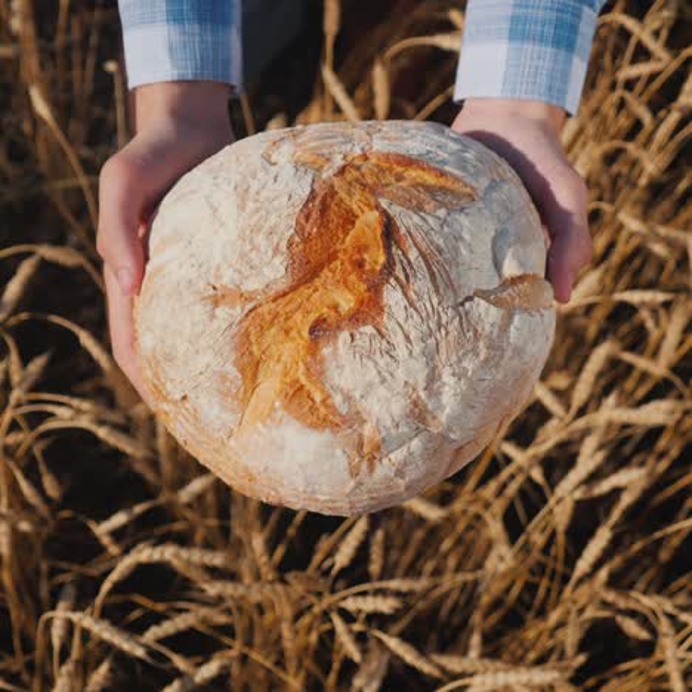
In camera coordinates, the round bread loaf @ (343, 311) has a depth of 684 mm.
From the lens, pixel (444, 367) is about 680 mm away.
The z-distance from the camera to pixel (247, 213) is 693 mm.
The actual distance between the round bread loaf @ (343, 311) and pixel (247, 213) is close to 83 mm.
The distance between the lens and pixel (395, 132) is 734 mm.
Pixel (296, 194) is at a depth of 697 mm.
